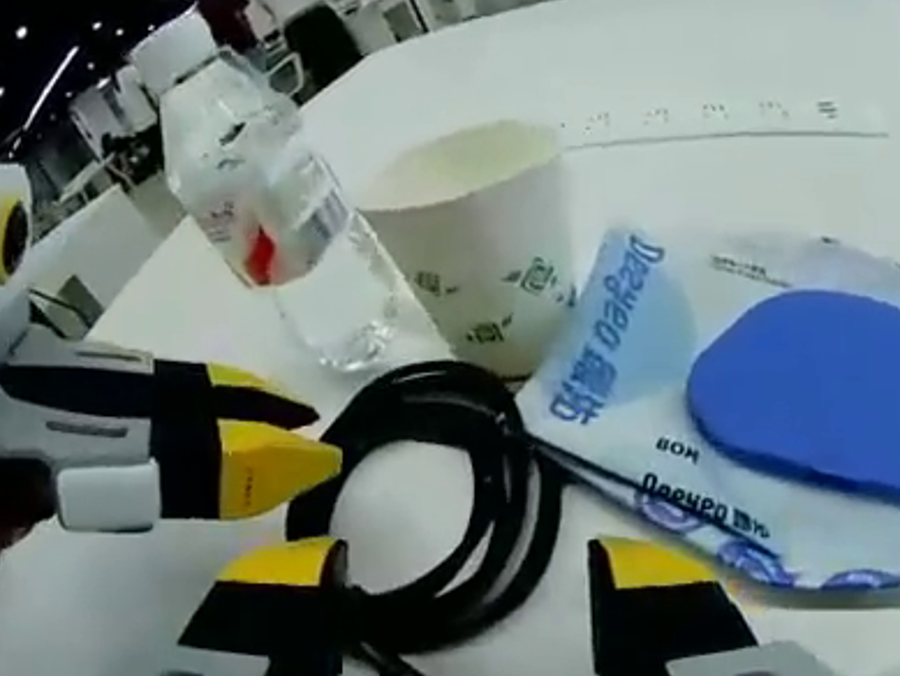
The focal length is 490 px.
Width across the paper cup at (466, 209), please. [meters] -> That'd be about 0.068 meters.
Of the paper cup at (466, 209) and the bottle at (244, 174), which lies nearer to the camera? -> That would be the paper cup.
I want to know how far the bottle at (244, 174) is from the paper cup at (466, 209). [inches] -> Roughly 3.8 inches.
